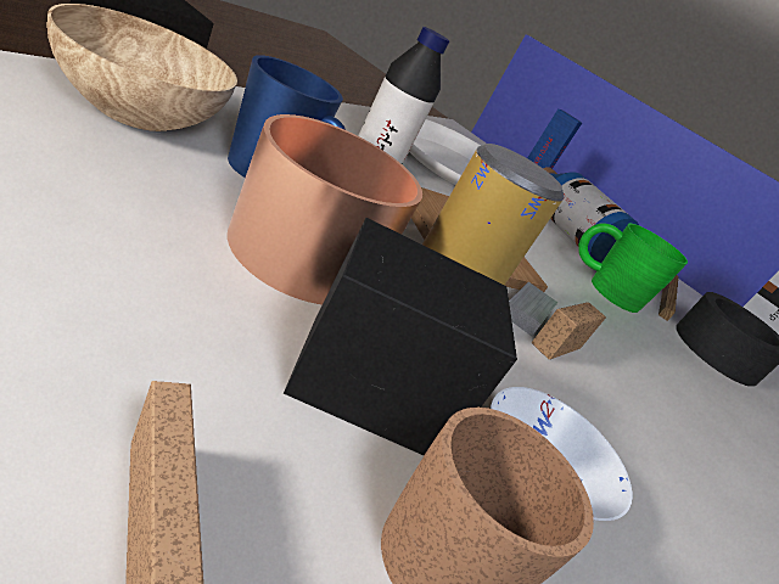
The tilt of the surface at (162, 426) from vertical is 90 degrees.
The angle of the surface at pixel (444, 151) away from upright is 89 degrees.
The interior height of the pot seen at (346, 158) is 73 mm.
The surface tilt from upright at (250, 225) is 1 degree.
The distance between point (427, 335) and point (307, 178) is 120 mm.
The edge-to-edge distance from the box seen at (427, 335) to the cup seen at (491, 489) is 22 mm.
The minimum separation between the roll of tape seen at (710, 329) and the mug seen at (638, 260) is 43 mm.
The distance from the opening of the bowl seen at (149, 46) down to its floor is 51 mm.
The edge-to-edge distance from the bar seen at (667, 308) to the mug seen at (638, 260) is 27 mm.
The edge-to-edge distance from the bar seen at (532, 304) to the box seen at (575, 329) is 6 mm.
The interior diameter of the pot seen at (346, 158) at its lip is 102 mm.
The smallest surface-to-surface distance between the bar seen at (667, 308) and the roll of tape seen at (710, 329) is 11 mm.
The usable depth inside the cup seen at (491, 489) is 60 mm.
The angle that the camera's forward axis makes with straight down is 61 degrees.
